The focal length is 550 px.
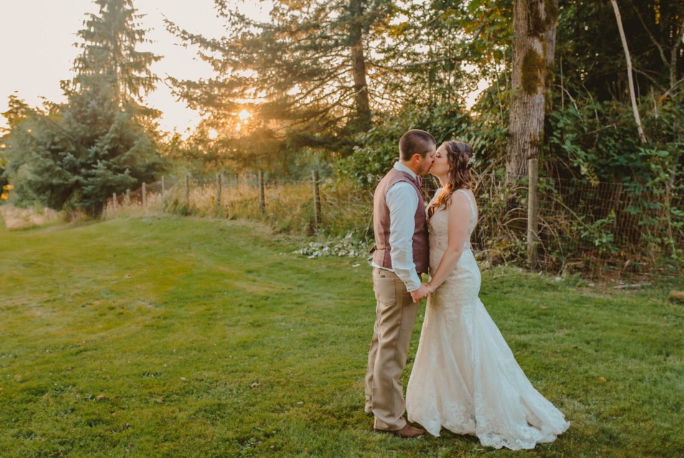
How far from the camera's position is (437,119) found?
33.4ft

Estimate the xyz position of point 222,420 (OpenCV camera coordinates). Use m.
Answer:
(-0.86, 1.38, 3.97)

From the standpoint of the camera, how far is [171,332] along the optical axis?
6.34 meters

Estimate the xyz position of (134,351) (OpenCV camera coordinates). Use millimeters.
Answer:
(-2130, 1263, 5663)

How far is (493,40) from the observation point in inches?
379

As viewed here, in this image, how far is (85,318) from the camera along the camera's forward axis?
281 inches

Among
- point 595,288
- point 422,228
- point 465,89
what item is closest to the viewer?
point 422,228

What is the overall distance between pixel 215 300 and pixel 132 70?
86.4 feet

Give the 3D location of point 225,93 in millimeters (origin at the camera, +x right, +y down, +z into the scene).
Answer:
(-3611, -4220, 17056)

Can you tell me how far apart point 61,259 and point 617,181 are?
11269 millimetres

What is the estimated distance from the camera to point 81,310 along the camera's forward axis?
7.60 meters

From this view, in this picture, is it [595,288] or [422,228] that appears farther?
[595,288]

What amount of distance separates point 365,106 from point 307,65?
2145 mm

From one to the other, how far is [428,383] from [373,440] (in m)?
0.52

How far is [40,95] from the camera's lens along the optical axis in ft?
85.0

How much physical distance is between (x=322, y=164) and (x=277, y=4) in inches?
445

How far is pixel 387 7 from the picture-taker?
1487 centimetres

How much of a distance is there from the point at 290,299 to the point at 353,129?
9.67 metres

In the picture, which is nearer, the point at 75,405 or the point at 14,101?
the point at 75,405

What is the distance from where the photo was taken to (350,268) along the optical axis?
385 inches

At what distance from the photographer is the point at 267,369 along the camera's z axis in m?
5.02

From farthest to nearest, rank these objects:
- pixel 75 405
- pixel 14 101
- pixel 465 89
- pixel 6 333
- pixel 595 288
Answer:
pixel 465 89 > pixel 14 101 > pixel 595 288 > pixel 6 333 > pixel 75 405

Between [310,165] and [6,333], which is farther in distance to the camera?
[310,165]
